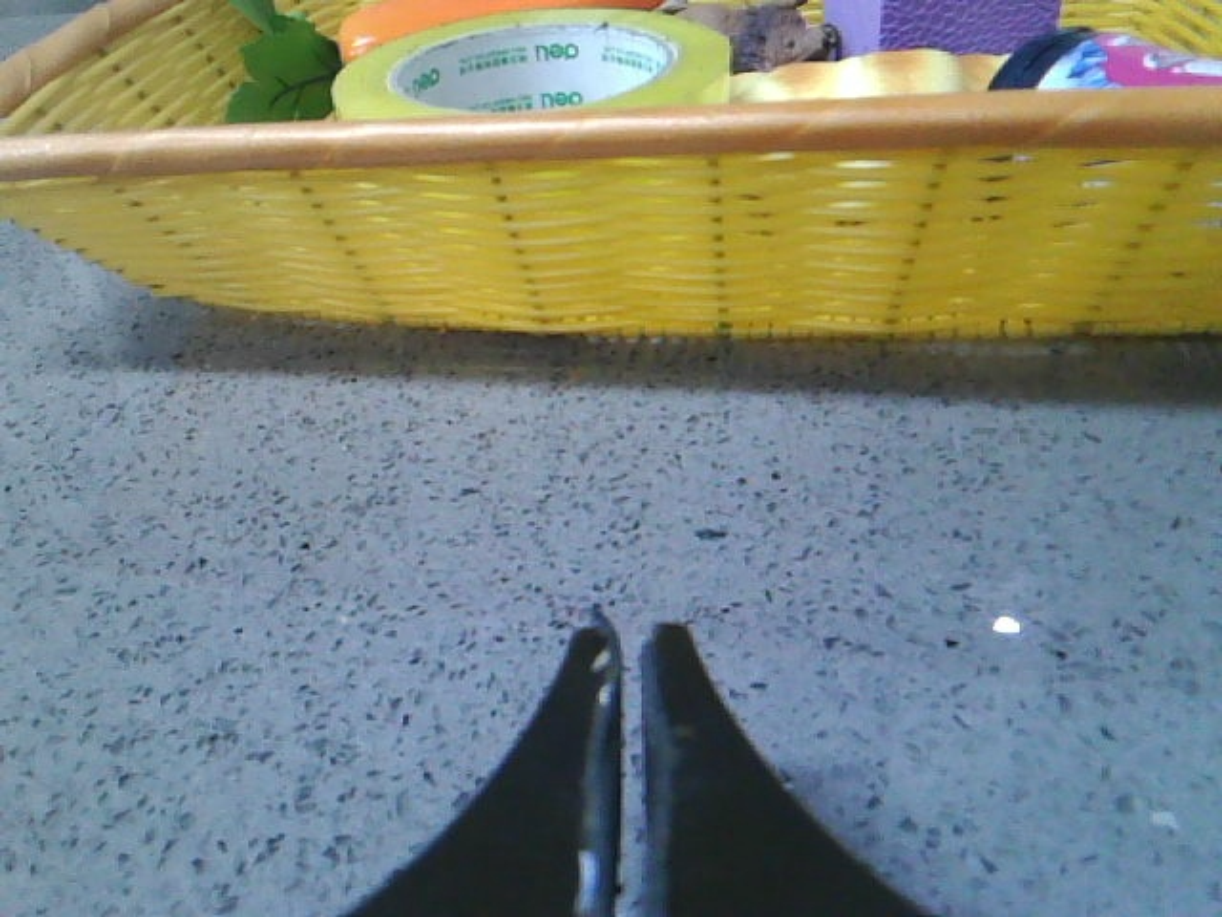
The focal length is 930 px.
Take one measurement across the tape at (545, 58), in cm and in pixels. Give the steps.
True size ~ 10.9 cm
Opposite edges: (343, 70), (730, 51)
Size in the image = sqrt((730 - 343)**2 + (70 - 51)**2) = 387 px
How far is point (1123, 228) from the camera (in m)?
0.185
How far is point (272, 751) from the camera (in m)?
0.162
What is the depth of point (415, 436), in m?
0.227
